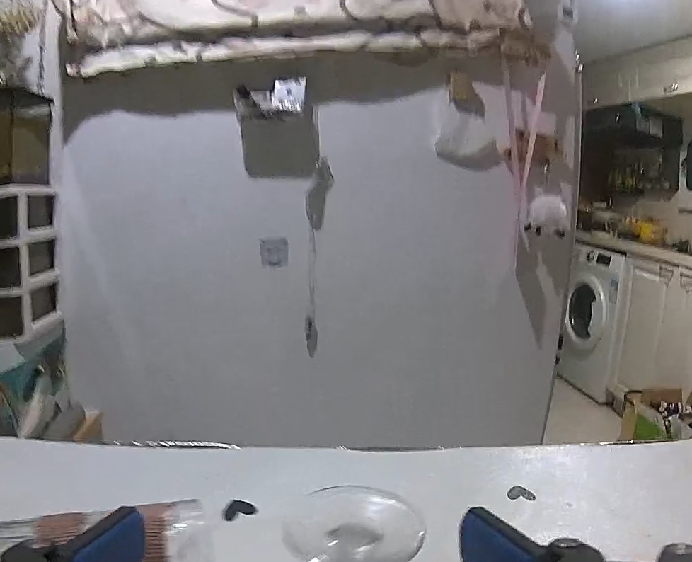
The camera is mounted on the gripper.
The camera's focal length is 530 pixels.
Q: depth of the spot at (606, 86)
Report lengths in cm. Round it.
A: 274 cm
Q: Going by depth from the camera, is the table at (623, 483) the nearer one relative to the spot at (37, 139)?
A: Yep
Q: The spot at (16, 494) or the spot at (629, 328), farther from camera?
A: The spot at (629, 328)
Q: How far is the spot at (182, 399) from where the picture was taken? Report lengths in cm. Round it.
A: 112 cm
